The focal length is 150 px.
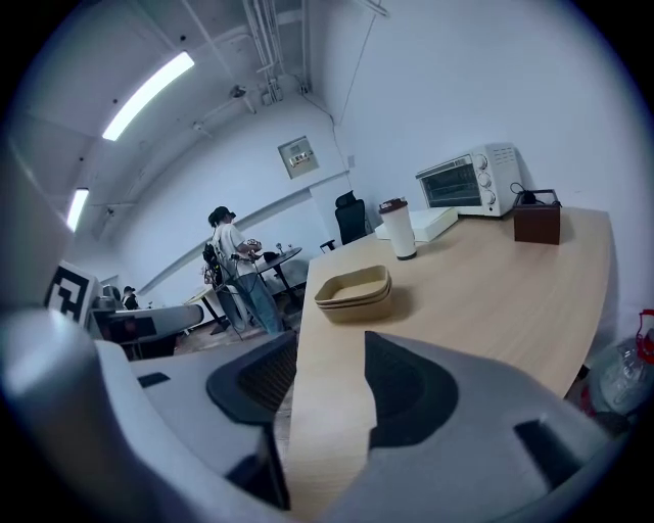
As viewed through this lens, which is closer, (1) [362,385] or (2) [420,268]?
(1) [362,385]

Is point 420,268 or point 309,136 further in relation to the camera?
point 309,136

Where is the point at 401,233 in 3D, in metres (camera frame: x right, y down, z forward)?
(0.220, -0.068, 0.433)

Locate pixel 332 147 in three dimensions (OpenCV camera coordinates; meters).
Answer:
(0.075, -1.671, 2.080)

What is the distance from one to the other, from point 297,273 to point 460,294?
7.879ft

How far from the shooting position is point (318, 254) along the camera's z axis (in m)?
2.470

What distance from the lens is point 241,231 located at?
2313 millimetres

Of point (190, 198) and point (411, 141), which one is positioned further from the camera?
point (190, 198)

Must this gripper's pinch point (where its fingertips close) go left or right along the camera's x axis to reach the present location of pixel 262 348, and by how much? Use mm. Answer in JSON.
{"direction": "left", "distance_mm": 29}

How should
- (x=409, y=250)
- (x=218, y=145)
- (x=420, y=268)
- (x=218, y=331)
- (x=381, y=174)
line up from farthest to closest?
(x=218, y=331)
(x=218, y=145)
(x=381, y=174)
(x=409, y=250)
(x=420, y=268)

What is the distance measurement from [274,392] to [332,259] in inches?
28.63

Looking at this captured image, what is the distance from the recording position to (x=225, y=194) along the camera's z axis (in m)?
2.104

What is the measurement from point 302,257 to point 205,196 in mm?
1958

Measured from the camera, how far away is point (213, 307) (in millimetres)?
2526

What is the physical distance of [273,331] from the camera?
143.5 cm

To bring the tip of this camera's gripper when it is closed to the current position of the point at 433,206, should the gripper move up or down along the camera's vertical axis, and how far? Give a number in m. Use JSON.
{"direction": "up", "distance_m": 0.312}

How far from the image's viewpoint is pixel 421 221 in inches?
21.76

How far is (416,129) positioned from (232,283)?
1.960 m

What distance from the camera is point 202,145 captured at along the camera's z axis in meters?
1.859

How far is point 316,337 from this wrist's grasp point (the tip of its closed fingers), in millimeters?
238

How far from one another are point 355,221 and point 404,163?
3.205 feet

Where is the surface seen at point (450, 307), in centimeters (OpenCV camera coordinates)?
(21.6, 9.2, 22.2)

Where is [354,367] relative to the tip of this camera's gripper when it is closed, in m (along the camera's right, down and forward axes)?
(0.048, 0.122, 0.102)

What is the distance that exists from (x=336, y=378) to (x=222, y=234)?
152.7 cm

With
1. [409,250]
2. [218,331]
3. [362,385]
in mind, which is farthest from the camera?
[218,331]

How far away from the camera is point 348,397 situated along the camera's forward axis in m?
0.164

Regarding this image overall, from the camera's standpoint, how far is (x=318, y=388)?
19.3 centimetres
